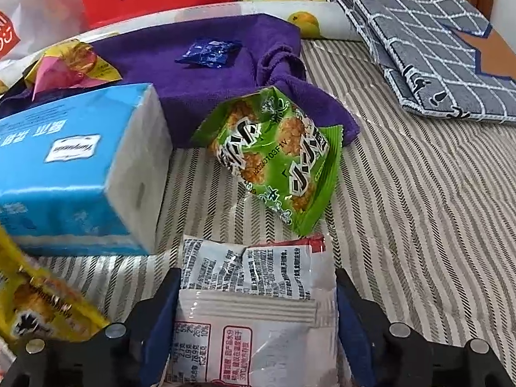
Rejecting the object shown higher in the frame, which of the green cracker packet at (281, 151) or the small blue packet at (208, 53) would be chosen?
The green cracker packet.
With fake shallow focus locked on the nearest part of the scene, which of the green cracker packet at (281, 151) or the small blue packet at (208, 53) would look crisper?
The green cracker packet.
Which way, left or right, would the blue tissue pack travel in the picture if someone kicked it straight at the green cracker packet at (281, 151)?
Right.
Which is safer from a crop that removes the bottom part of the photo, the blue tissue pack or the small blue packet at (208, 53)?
The small blue packet.
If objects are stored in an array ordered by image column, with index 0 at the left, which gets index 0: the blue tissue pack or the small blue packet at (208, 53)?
The blue tissue pack.
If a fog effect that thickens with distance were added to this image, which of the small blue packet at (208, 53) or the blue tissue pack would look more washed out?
The small blue packet.
